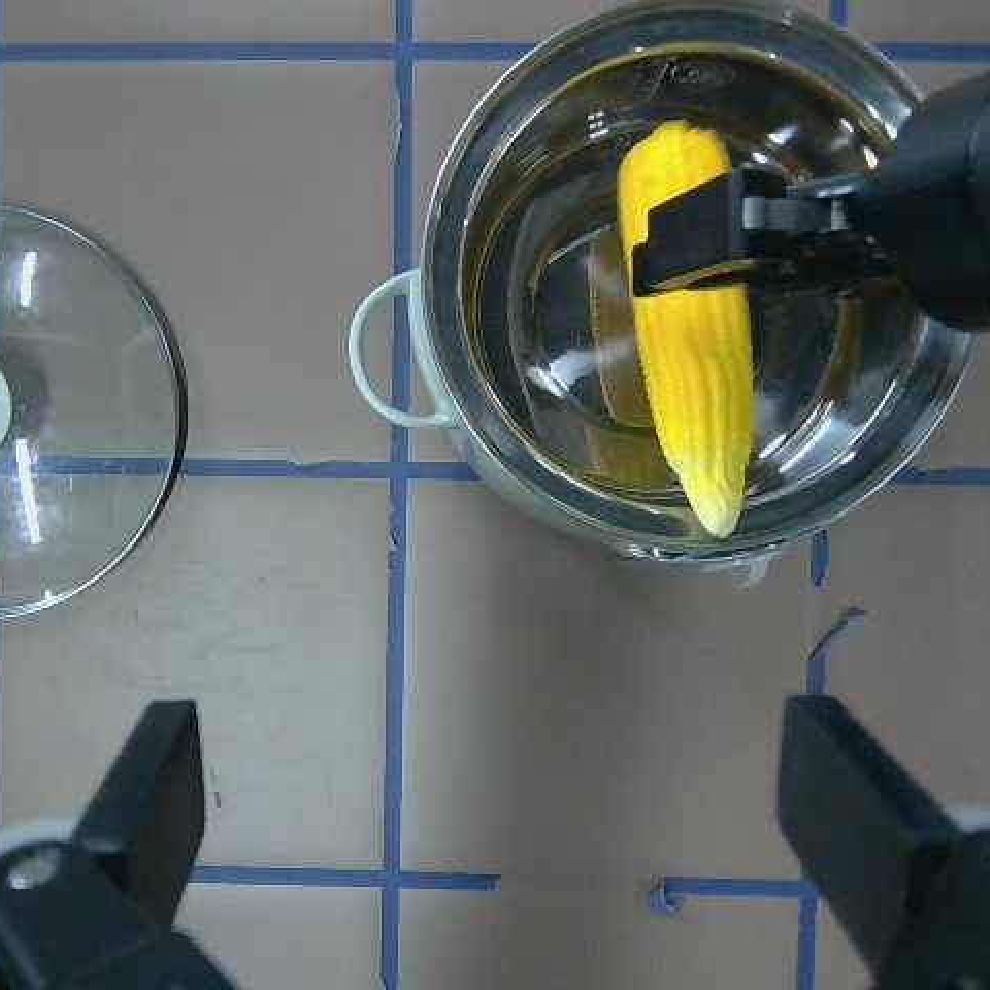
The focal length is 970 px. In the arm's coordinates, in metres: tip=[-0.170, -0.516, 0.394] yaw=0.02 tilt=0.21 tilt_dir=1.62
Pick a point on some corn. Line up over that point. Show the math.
Corn: at (694, 335)
Where the gripper would land: (461, 560)
Offset right in the image ≈ 0.095 m
Offset up in the image ≈ 0.103 m
Image right, in the arm's axes = (cos(yaw), sin(yaw)) = (cos(0.02), sin(0.02)) = (1.000, 0.020)
Image up, in the arm's axes = (-sin(yaw), cos(yaw)) = (-0.020, 1.000)
Move = offset right × image right + offset up × image up = 0.095 × (1.000, 0.020) + 0.103 × (-0.020, 1.000) = (0.093, 0.105) m
New position = tip + move = (-0.170, -0.516) + (0.093, 0.105) = (-0.077, -0.411) m
Distance to move = √(0.093² + 0.105²) = 0.140 m
Already lined up (within 0.02 m)? 0.140 ≥ 0.02, so no
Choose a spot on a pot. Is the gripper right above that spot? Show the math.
Pot: at (514, 283)
Where the gripper would land: (461, 560)
Offset right in the image ≈ 0.028 m
Offset up in the image ≈ 0.147 m
Image right, in the arm's axes = (cos(yaw), sin(yaw)) = (cos(0.02), sin(0.02)) = (1.000, 0.020)
Image up, in the arm's axes = (-sin(yaw), cos(yaw)) = (-0.020, 1.000)
Move = offset right × image right + offset up × image up = 0.028 × (1.000, 0.020) + 0.147 × (-0.020, 1.000) = (0.025, 0.148) m
New position = tip + move = (-0.170, -0.516) + (0.025, 0.148) = (-0.145, -0.368) m
Distance to move = √(0.025² + 0.148²) = 0.150 m
Lined up (within 0.02 m)? 0.150 ≥ 0.02, so no
